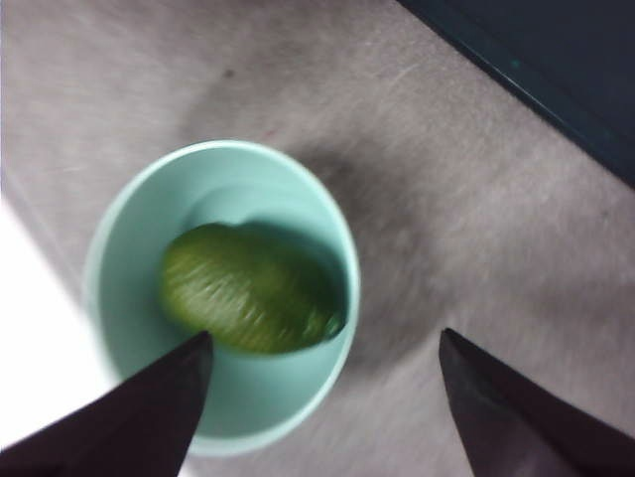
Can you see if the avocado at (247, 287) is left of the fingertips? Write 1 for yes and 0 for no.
1
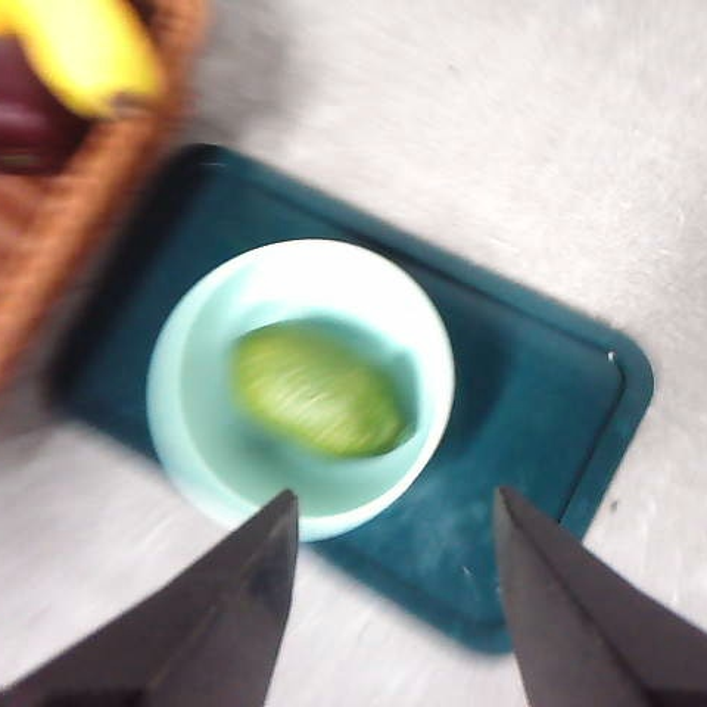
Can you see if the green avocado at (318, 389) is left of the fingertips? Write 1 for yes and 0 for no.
1
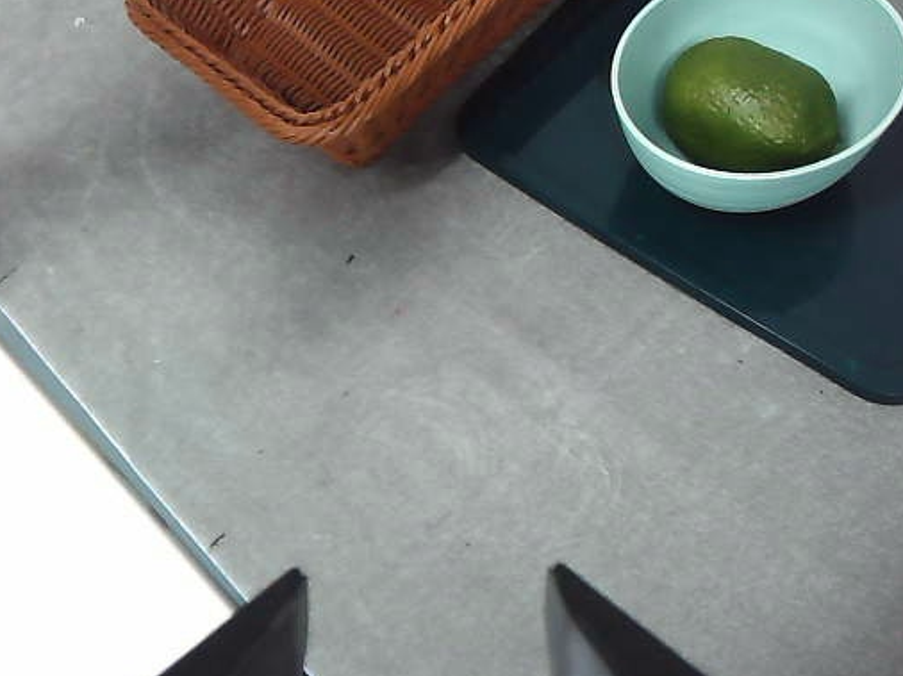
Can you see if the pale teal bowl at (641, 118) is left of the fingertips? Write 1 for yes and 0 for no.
0
